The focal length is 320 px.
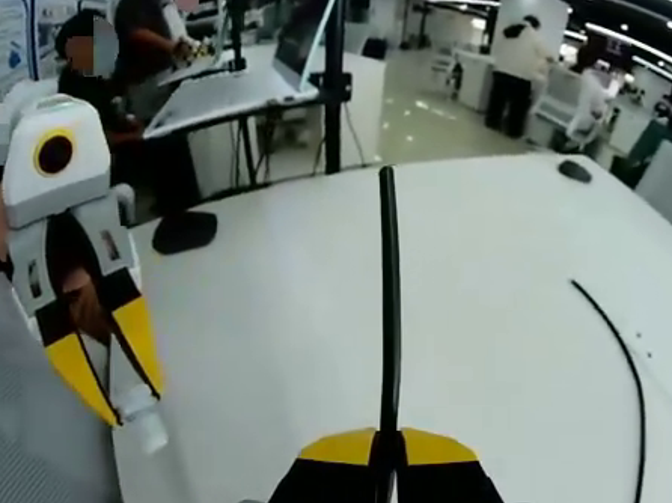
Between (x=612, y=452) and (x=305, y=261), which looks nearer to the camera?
(x=612, y=452)

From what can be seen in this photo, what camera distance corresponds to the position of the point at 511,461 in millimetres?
195

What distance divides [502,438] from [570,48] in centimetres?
612.9

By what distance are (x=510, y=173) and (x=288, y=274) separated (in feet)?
1.670

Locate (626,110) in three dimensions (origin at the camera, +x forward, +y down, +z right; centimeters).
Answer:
(301.6, -235.9, 432.8)

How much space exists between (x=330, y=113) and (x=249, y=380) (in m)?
0.515

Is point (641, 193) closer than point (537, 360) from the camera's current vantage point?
No

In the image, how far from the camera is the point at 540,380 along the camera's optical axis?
0.822 feet

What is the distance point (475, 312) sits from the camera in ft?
1.045

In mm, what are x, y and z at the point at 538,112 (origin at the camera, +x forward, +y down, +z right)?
(2206, -1284, 1726)

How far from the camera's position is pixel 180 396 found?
247mm

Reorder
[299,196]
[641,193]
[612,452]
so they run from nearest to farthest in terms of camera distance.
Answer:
[612,452], [299,196], [641,193]

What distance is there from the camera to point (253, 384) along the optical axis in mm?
260

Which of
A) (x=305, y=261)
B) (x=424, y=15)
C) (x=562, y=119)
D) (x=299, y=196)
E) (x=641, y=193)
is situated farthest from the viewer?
(x=424, y=15)

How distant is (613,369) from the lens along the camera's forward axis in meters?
0.245

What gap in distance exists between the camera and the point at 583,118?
1.902m

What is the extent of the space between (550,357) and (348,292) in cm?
23.4

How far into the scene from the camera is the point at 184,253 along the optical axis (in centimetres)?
39.0

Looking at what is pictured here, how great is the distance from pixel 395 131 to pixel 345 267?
2.734 metres

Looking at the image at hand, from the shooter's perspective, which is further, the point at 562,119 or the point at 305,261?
the point at 562,119

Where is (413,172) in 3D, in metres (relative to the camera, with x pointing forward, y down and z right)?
(0.554, -0.145, 0.137)

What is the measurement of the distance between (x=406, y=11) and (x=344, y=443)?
6.070 metres

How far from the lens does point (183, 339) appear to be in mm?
294
